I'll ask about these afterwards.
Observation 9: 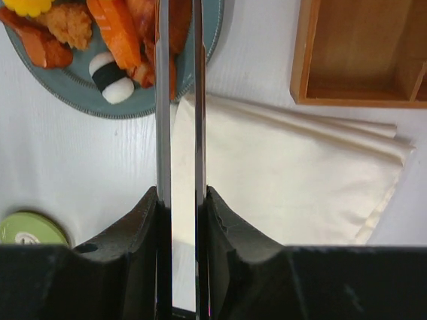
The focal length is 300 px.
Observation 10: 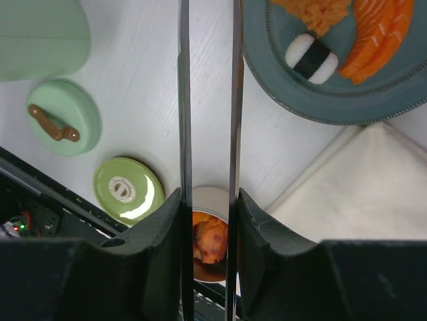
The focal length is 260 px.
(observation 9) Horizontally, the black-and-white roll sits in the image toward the left.
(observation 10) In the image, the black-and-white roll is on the right.
